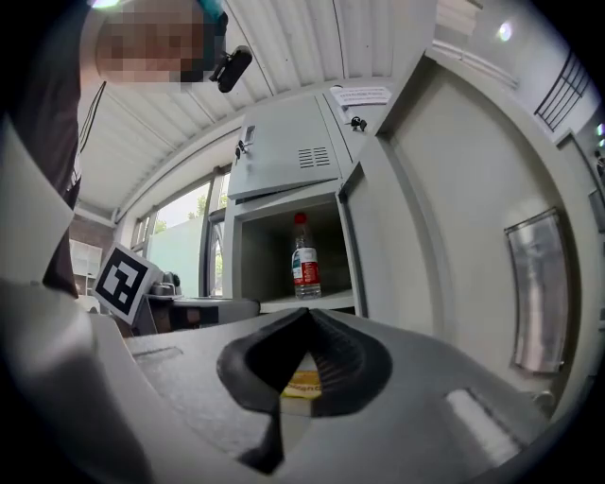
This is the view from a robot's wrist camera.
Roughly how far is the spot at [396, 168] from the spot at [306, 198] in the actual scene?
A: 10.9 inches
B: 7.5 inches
B
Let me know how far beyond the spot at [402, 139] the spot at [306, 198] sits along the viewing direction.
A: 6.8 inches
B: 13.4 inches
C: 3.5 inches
A
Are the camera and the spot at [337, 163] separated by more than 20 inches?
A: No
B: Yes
A
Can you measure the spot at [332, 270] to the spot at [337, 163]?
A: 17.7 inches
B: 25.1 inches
A
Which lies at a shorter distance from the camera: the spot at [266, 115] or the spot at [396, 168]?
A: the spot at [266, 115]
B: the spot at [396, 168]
B
